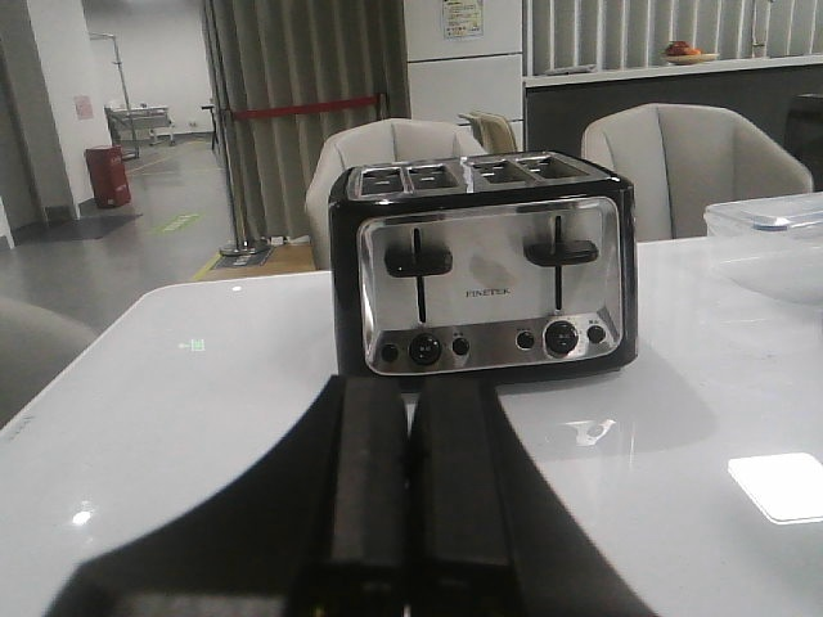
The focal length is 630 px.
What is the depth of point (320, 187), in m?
1.408
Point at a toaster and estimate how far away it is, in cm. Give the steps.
Pixel: (486, 264)
Opposite edges: (333, 278), (635, 260)
Size in the image = √((635 - 333)² + (278 - 260)²) = 303 px
Real size ≈ 24.7 cm
Depth = focal length · real size / size in the image = 630 · 24.7 / 303 = 51.4 cm
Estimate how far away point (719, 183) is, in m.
1.355
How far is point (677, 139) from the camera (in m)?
1.375
